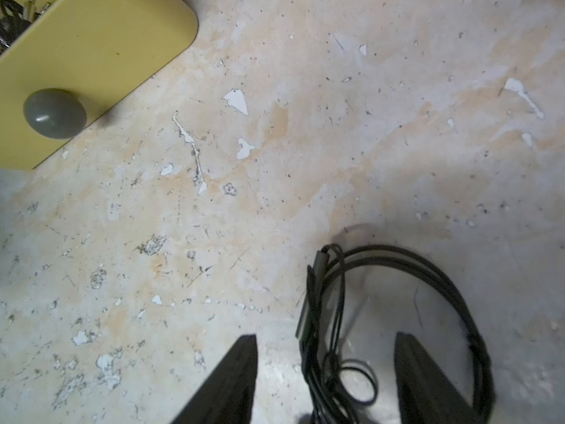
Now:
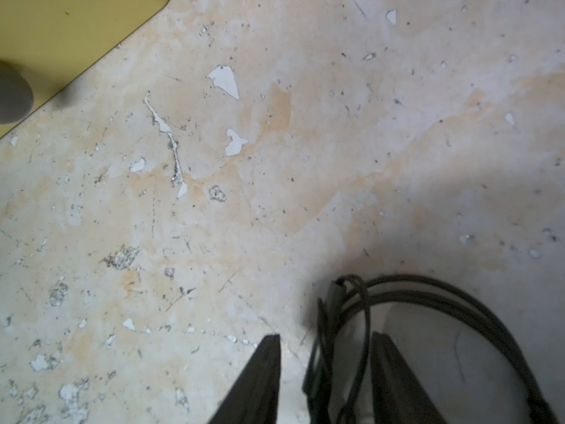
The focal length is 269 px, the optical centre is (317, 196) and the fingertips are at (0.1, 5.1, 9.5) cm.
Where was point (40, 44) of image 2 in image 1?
[95, 76]
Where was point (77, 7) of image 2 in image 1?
[124, 48]
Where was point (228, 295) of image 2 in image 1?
[238, 270]
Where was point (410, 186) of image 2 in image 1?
[379, 177]
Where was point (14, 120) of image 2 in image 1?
[69, 136]
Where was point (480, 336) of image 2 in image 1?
[433, 289]
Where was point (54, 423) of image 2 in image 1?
[91, 389]
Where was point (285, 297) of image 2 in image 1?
[284, 269]
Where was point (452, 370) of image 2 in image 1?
[412, 318]
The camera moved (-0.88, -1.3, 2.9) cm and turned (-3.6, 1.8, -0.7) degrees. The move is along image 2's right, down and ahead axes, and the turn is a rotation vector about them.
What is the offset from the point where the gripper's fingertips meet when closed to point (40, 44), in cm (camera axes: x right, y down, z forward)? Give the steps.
In image 1: (95, 76)
Lens distortion: small
With the camera's turn undone = (95, 76) rotated by (3.6, -1.8, 0.7) degrees = (75, 48)
Disparity in x = 75 − 40 = 35 px
Pixels from centre = 75 − 317 = -242 px
Depth = (focal length × move right − pixels from centre × move ahead) ÷ disparity = (269 × (-0.88) − (-242) × 2.9) ÷ 35 = (-236.72 − (-701.8)) ÷ 35 = 465.08 ÷ 35 = 13.3 cm
Right of the camera ≈ -13.8 cm
Down from the camera ≈ -7.0 cm
Offset = (right, down, depth) − fingertips = (-13.8, -7.0, 13.3) − (0.1, 5.1, 9.5) = (-13.9, -12.1, 3.8) cm
Between the fingers? no
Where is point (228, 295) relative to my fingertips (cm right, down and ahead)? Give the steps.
In image 1: (238, 270)
Lens distortion: small
With the camera's turn undone = (238, 270) rotated by (3.6, -1.8, 0.7) degrees = (229, 252)
Disparity in y = 252 − 295 = -43 px
Pixels from centre = 252 − 196 = 56 px
Depth = (focal length × move down − pixels from centre × move ahead) ÷ disparity = (269 × (-1.3) − 56 × 2.9) ÷ (-43) = (-349.7 − 162.4) ÷ (-43) = -512.1 ÷ (-43) = 11.9 cm
Right of the camera ≈ -3.9 cm
Down from the camera ≈ 4.1 cm
Offset = (right, down, depth) − fingertips = (-3.9, 4.1, 11.9) − (0.1, 5.1, 9.5) = (-4.0, -1.0, 2.4) cm
Between the fingers? no
